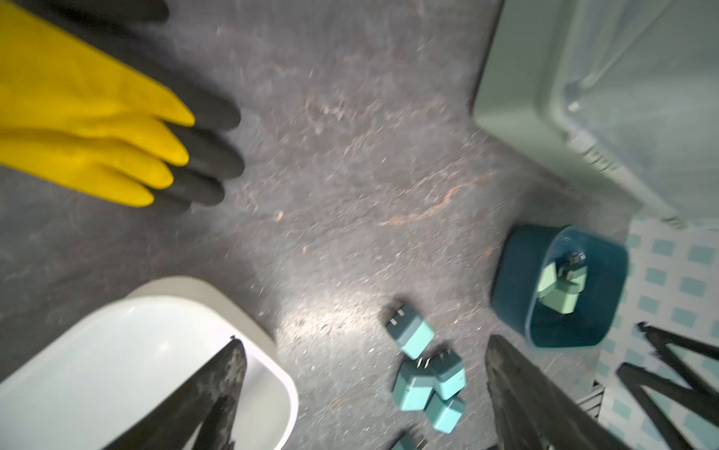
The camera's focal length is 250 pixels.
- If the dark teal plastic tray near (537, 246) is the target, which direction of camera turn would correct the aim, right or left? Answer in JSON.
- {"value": "right"}
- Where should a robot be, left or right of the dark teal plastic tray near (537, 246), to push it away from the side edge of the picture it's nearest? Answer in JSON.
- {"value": "right"}
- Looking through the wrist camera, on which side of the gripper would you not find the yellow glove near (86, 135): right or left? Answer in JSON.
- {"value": "right"}
